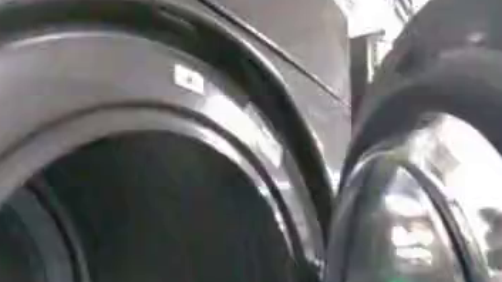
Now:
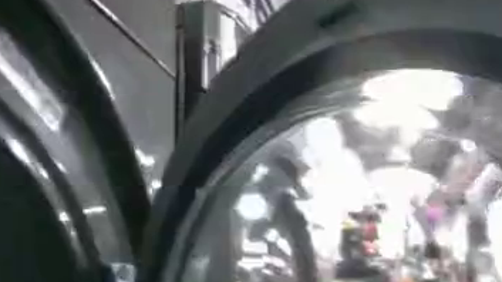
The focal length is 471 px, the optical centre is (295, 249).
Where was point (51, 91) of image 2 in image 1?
[278, 140]
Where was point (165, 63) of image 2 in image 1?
[344, 98]
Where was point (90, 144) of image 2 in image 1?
[300, 174]
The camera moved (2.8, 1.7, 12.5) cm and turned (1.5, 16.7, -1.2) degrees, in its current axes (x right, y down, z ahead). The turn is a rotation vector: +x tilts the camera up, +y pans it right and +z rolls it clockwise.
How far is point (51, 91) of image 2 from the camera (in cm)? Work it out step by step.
Match in image 1: (278, 140)
Lens distortion: small
With the camera's turn undone = (278, 140) rotated by (-1.5, -16.7, 1.2) degrees = (138, 146)
Shift in x = 138 - 51 = 87 px
Pixels from centre = 138 - 295 = -157 px
Depth = (focal length · move right - pixels from centre · move ahead) / shift = (471 · 2.8 - (-157) · 12.5) / 87 = (1318.8 - (-1962.5)) / 87 = 3281.3 / 87 = 37.7 cm
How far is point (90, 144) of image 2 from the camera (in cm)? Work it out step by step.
Match in image 1: (300, 174)
Lens distortion: small
With the camera's turn undone = (300, 174) rotated by (-1.5, -16.7, 1.2) degrees = (161, 183)
Shift in x = 161 - 90 = 71 px
Pixels from centre = 161 - 295 = -134 px
Depth = (focal length · move right - pixels from centre · move ahead) / shift = (471 · 2.8 - (-134) · 12.5) / 71 = (1318.8 - (-1675)) / 71 = 2993.8 / 71 = 42.2 cm
